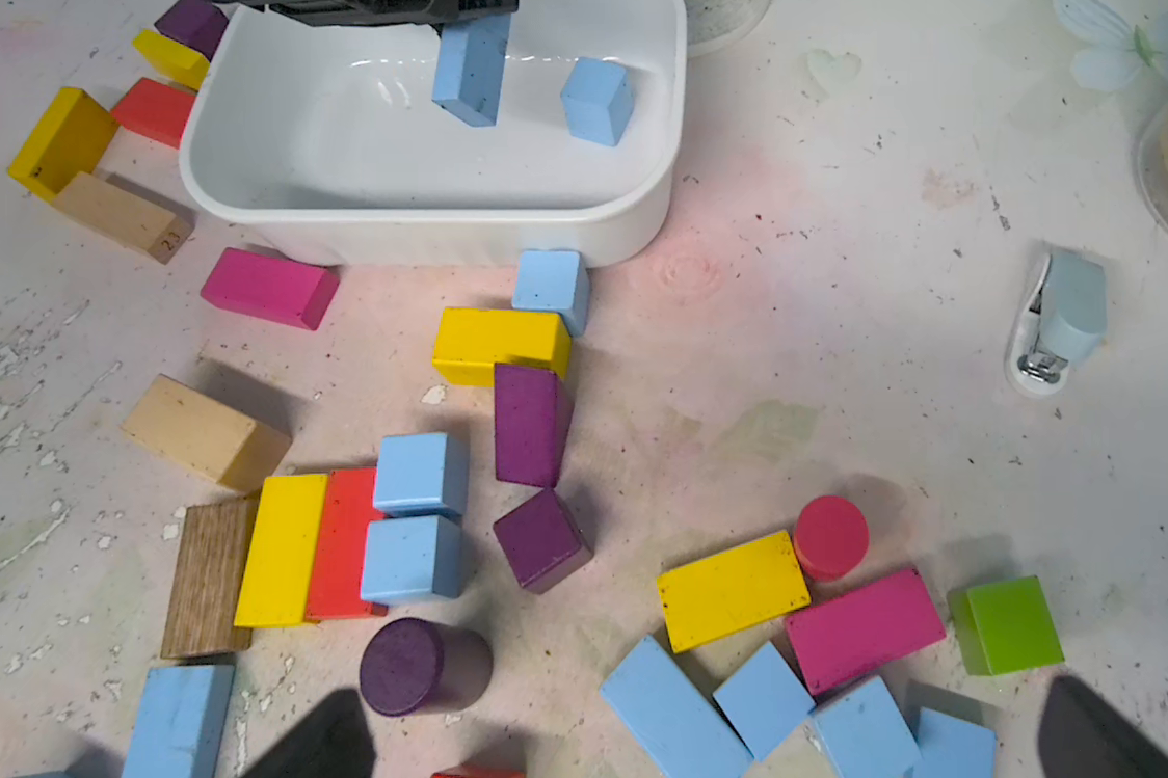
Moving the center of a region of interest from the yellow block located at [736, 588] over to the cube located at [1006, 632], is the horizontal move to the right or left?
right

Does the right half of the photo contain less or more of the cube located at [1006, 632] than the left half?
more

